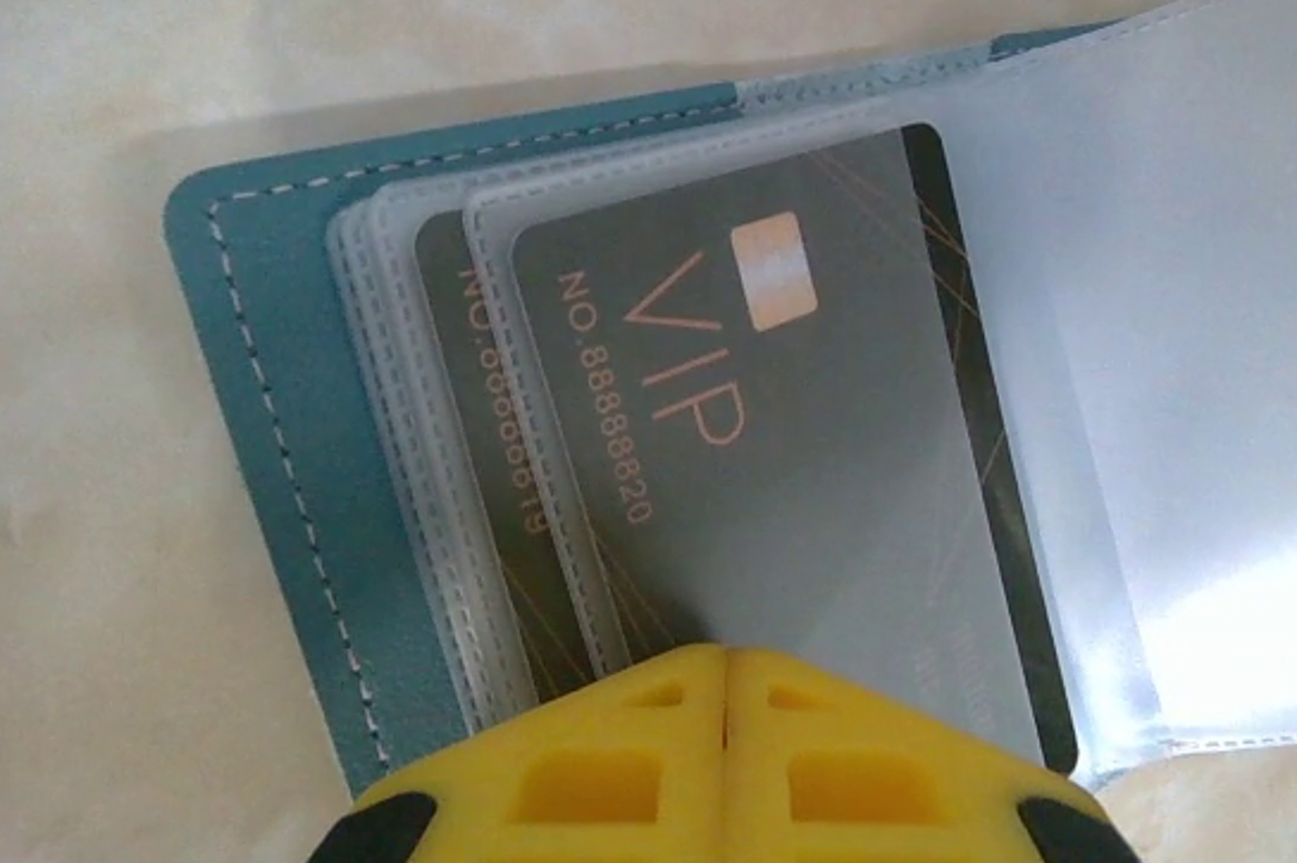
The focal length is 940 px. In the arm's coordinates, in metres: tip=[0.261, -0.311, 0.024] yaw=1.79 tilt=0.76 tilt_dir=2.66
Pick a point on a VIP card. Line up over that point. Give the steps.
VIP card: pixel (756, 468)
Where the gripper would land: (668, 674)
Gap right in the image ≈ 0.003 m
Gap up in the image ≈ 0.023 m
Image right, in the arm's axes = (cos(yaw), sin(yaw)) = (cos(1.79), sin(1.79)) = (-0.217, 0.976)
Image up, in the arm's axes = (-sin(yaw), cos(yaw)) = (-0.976, -0.217)
Move = gap right × image right + gap up × image up = 0.003 × (-0.217, 0.976) + 0.023 × (-0.976, -0.217) = (-0.023, -0.002) m
Target = tip + move = (0.261, -0.311) + (-0.023, -0.002) = (0.238, -0.313) m
Distance to move = √((-0.023)² + (-0.002)²) = 0.023 m
Lined up before the move (within 0.02 m)? 0.023 ≥ 0.02, so no
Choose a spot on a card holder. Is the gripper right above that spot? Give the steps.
Card holder: pixel (256, 396)
Where the gripper would land: (668, 674)
Gap right in the image ≈ -0.044 m
Gap up in the image ≈ 0.029 m
Image right, in the arm's axes = (cos(yaw), sin(yaw)) = (cos(1.79), sin(1.79)) = (-0.217, 0.976)
Image up, in the arm's axes = (-sin(yaw), cos(yaw)) = (-0.976, -0.217)
Move = gap right × image right + gap up × image up = -0.044 × (-0.217, 0.976) + 0.029 × (-0.976, -0.217) = (-0.019, -0.049) m
Target = tip + move = (0.261, -0.311) + (-0.019, -0.049) = (0.242, -0.360) m
Distance to move = √((-0.019)² + (-0.049)²) = 0.053 m
Lined up (within 0.02 m)? 0.053 ≥ 0.02, so no
